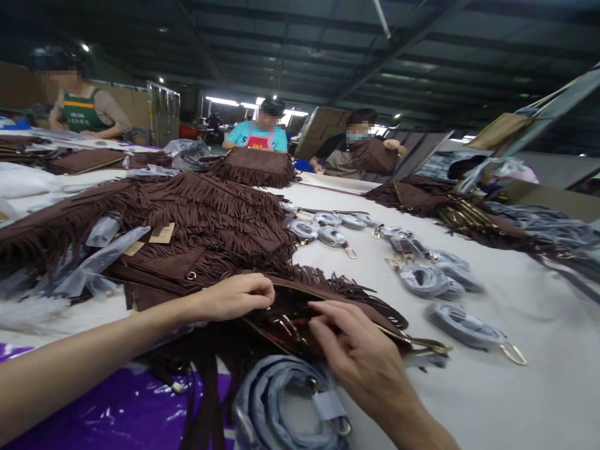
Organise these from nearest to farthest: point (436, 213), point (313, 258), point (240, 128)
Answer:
point (313, 258) → point (436, 213) → point (240, 128)

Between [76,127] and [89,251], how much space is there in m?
1.841

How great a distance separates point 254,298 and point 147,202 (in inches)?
13.59

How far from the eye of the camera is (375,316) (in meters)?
0.341

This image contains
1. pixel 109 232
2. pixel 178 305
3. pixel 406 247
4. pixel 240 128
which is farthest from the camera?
pixel 240 128

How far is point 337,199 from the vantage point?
1141 mm

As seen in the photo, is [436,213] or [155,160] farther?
[436,213]

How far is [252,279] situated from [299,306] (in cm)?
13.3

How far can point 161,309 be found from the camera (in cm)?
17.9

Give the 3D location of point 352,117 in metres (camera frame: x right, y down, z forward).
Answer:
(0.357, -1.048, 1.622)

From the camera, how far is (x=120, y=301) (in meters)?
0.252

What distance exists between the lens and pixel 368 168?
1347 mm

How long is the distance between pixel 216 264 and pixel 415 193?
49.79 inches

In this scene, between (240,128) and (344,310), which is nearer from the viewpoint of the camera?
(344,310)

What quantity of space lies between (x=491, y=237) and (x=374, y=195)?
51.2 cm

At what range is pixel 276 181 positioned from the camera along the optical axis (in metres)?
1.020

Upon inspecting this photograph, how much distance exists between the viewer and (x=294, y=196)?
0.963 meters

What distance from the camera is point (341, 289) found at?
0.475m

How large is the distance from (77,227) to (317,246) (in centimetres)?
56.9

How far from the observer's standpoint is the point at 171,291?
0.285m

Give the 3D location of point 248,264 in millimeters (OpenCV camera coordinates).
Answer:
(-107, 110, 403)

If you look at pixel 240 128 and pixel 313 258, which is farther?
pixel 240 128

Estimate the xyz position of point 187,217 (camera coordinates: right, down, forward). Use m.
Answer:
(-0.246, -0.021, 0.390)
